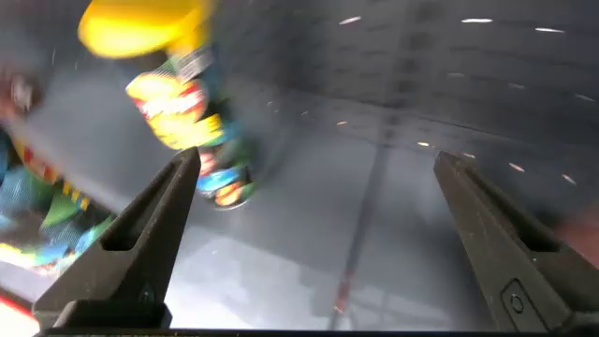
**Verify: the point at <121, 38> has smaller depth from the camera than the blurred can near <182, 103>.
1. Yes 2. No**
1.

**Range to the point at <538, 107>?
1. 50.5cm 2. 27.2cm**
2.

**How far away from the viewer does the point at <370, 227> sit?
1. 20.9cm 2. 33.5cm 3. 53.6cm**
2.

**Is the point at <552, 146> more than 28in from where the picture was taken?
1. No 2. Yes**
1.

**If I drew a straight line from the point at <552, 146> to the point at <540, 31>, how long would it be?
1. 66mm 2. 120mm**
2.

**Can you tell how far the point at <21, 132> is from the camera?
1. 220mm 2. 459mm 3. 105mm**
2.

